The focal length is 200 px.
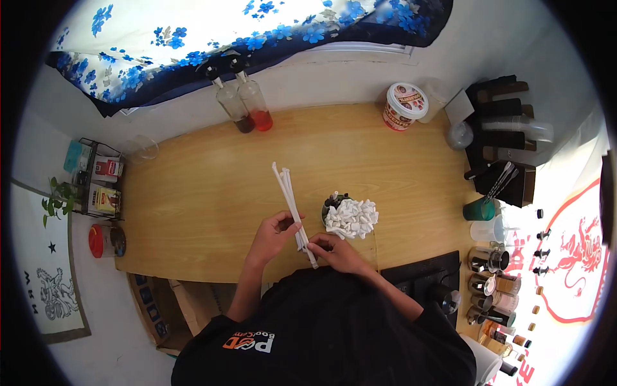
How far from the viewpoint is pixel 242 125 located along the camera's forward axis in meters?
0.580

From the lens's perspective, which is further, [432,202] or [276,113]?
[276,113]

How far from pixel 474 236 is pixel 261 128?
2.754 feet

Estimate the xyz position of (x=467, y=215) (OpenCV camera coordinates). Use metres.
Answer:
(0.527, 0.049, 0.523)

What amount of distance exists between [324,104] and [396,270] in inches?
23.25

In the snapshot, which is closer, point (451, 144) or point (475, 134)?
point (475, 134)

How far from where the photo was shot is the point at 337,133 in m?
0.623

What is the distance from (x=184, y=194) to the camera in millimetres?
589

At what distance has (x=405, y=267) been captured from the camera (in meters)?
0.526

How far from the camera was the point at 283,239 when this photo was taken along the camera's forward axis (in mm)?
409

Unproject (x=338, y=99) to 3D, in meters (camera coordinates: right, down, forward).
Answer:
(0.086, -0.354, 0.623)

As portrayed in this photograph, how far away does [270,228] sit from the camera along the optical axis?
1.361ft

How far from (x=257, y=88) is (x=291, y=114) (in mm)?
220

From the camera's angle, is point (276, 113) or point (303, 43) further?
point (276, 113)

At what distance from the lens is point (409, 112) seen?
1.583ft

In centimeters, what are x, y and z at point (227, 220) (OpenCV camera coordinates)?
(-27.3, 6.2, 58.3)

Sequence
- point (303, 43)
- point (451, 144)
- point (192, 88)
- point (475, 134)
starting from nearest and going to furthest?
point (303, 43) → point (192, 88) → point (475, 134) → point (451, 144)

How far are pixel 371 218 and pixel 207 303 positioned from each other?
31.85 inches

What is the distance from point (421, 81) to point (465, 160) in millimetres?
347

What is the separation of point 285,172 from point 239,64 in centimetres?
33.9

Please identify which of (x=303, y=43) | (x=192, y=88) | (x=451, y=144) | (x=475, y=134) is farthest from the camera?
(x=451, y=144)

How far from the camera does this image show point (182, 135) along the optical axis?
62.9cm

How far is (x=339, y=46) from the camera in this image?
0.354m
